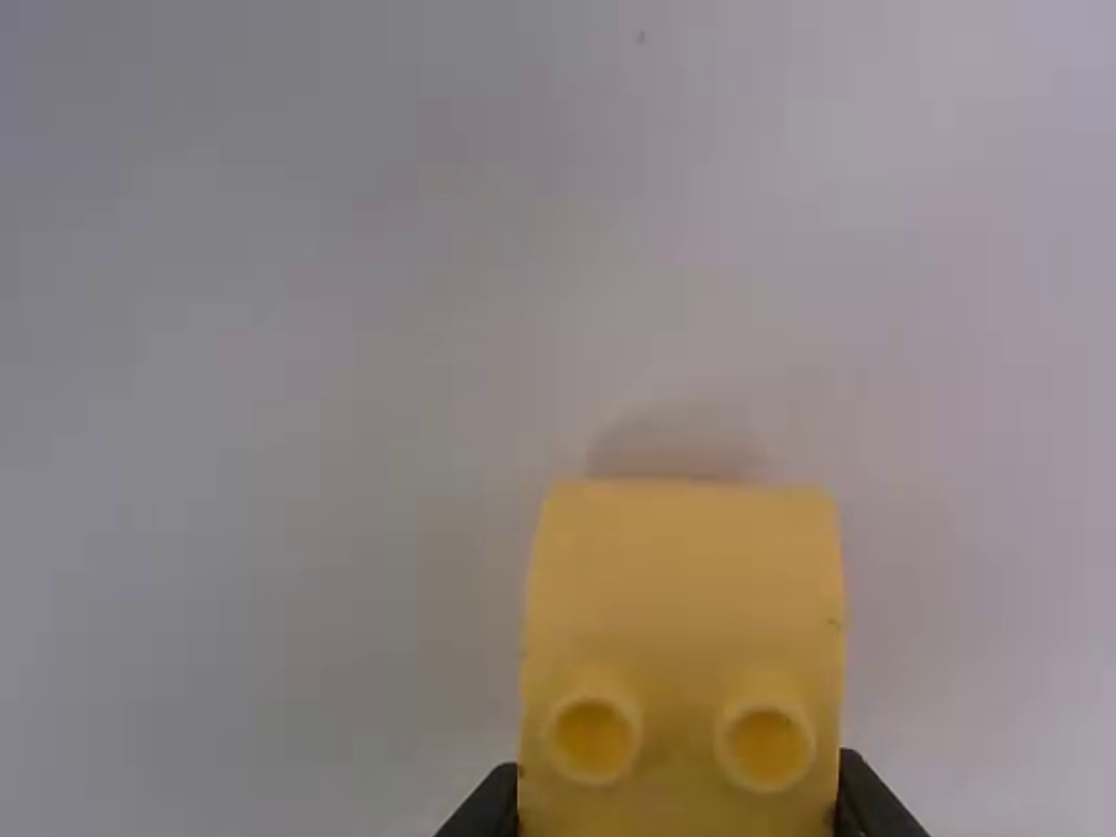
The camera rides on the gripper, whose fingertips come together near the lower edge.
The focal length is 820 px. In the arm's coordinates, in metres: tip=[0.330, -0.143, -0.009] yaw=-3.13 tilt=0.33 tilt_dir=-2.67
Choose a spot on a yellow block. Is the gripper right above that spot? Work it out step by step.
Yellow block: pixel (683, 604)
Spot straight below the gripper: (674, 802)
Offset right in the image ≈ -0.001 m
Offset up in the image ≈ 0.027 m
Image right, in the arm's axes = (cos(yaw), sin(yaw)) = (cos(-3.13), sin(-3.13)) = (-1.000, -0.012)
Image up, in the arm's axes = (-sin(yaw), cos(yaw)) = (0.012, -1.000)
Move = offset right * image right + offset up * image up = -0.001 * (-1.000, -0.012) + 0.027 * (0.012, -1.000) = (0.001, -0.027) m
New position = tip + move = (0.330, -0.143) + (0.001, -0.027) = (0.331, -0.170) m
Length of the move = sqrt(0.001^2 + (-0.027)^2) = 0.027 m
Lined up (within 0.02 m)? 0.027 >= 0.02, so no
